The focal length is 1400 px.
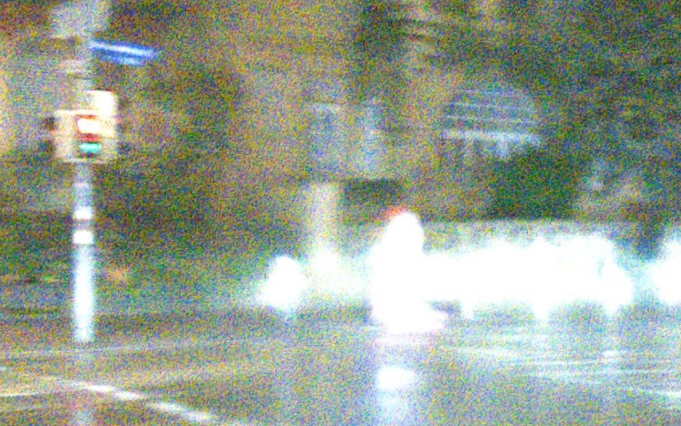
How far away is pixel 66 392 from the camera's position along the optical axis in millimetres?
12599

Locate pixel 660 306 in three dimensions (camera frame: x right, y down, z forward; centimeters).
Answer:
(589, 164, 2545)

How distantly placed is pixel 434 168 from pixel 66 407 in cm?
1874

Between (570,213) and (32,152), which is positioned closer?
(32,152)

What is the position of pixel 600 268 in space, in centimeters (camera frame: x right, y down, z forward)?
(501, 103, 2683)

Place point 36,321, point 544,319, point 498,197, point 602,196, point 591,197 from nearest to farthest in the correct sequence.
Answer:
point 36,321 → point 544,319 → point 498,197 → point 602,196 → point 591,197

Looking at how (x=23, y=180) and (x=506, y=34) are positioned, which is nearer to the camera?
(x=23, y=180)

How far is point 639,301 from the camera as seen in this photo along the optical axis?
2535 cm

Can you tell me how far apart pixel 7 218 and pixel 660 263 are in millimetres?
11395

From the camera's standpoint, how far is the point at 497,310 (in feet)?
72.1

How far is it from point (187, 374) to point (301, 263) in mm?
9667

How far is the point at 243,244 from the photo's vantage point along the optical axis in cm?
2323

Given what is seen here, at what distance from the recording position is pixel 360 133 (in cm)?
3088

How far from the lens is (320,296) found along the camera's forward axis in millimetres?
23361

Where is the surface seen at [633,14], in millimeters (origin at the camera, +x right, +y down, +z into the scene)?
(5984, -3887, 28379)

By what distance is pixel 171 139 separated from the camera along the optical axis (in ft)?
93.2

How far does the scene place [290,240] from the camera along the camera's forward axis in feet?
77.4

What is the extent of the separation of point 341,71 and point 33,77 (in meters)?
6.78

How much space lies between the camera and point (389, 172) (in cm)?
2978

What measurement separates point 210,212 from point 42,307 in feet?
20.7

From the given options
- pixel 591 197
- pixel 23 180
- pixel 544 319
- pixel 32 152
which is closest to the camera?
pixel 544 319

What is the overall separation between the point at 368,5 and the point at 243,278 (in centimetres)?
966

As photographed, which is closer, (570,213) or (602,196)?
(570,213)
